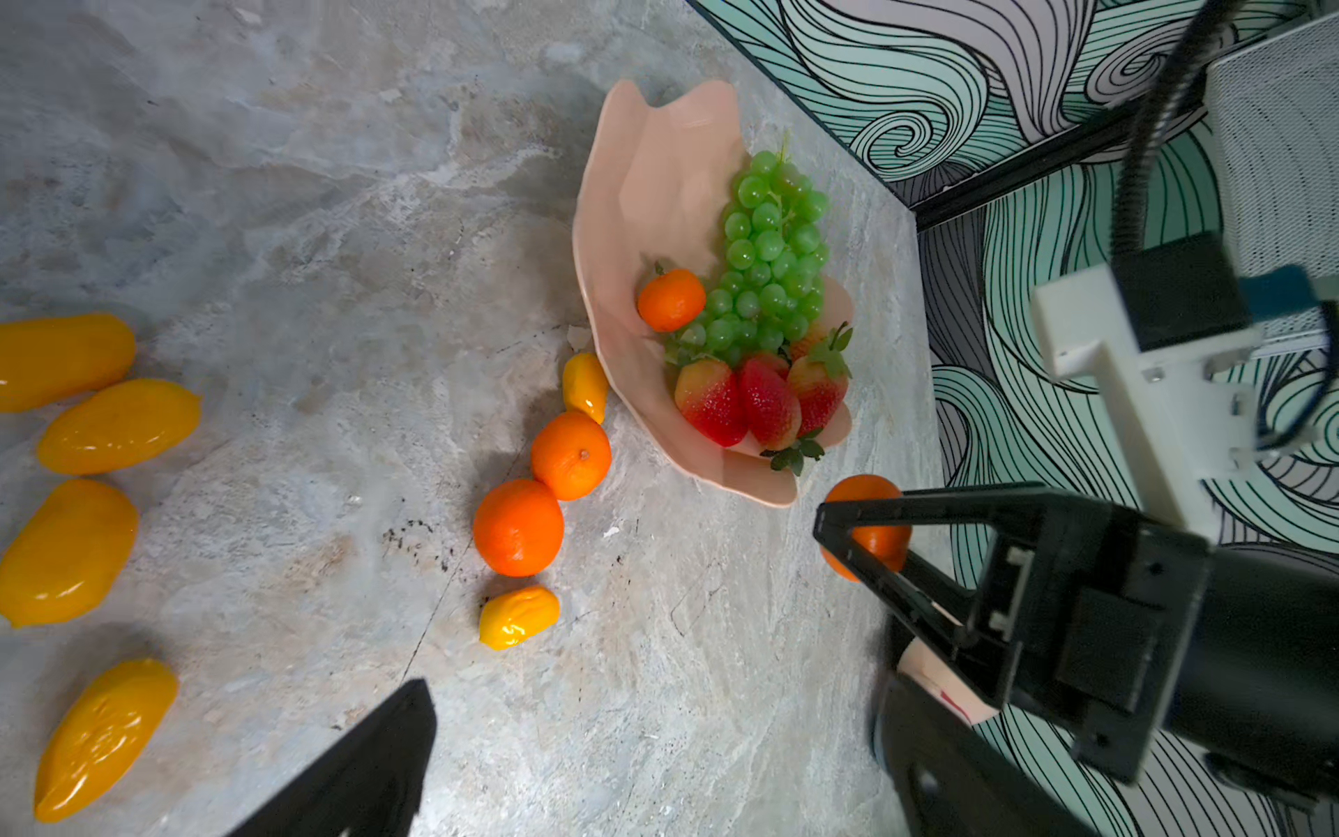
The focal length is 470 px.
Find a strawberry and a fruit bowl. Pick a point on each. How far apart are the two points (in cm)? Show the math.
Strawberry: pixel (708, 399), depth ≈ 28.7 cm
Fruit bowl: pixel (667, 155), depth ≈ 30.3 cm
Difference across the image ≈ 15.1 cm
Depth difference = 30.3 - 28.7 = 1.6 cm
Total distance = √(difference across the image² + depth difference²) = √(15.1² + 1.6²) = 15.2 cm
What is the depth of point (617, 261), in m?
0.289
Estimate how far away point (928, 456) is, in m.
0.600
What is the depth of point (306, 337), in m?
0.199
